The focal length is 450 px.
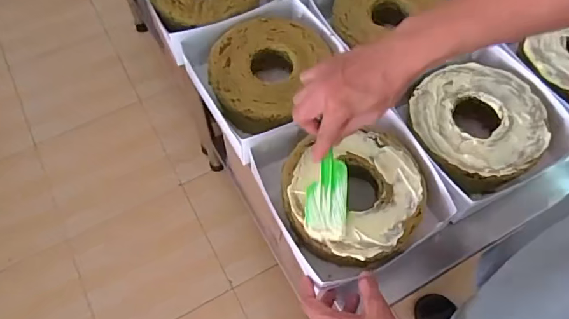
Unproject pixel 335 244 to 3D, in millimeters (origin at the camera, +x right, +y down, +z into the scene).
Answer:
(61, 103, 540)

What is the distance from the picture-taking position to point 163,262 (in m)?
1.448

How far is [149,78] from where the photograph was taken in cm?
171.3

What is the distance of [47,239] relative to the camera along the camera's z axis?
57.46 inches

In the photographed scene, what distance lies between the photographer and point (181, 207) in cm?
152.2

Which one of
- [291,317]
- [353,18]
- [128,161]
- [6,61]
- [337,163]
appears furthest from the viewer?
[6,61]

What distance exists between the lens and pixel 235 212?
1.510 meters

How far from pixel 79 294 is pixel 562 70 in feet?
4.498

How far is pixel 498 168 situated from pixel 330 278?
0.263 m

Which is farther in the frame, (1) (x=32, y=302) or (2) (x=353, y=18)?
(1) (x=32, y=302)

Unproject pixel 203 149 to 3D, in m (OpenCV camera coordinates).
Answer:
(-0.278, -0.036, 1.554)

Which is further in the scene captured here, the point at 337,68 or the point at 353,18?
the point at 353,18

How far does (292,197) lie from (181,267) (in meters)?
0.986

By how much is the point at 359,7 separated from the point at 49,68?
1.537 m

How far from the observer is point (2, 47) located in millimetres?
2024

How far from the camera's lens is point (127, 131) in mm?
1632

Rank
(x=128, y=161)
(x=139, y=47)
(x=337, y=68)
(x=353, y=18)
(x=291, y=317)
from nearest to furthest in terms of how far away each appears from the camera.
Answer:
(x=337, y=68)
(x=353, y=18)
(x=291, y=317)
(x=128, y=161)
(x=139, y=47)

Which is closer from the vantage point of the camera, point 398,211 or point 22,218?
point 398,211

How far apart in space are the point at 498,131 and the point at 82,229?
1313 mm

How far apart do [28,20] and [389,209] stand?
2.128m

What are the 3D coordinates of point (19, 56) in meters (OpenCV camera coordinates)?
(-1.191, -0.465, 2.025)

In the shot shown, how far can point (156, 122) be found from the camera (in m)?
1.643

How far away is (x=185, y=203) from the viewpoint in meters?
1.523
